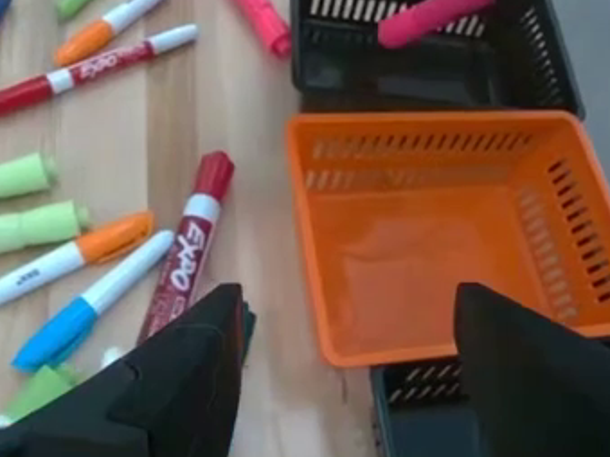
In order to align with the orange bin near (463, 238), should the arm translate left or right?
right
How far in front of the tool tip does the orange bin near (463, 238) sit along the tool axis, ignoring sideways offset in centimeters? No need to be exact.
19 centimetres
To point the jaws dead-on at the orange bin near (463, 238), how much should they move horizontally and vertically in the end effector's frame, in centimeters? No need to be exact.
8 centimetres to the right and 7 centimetres down
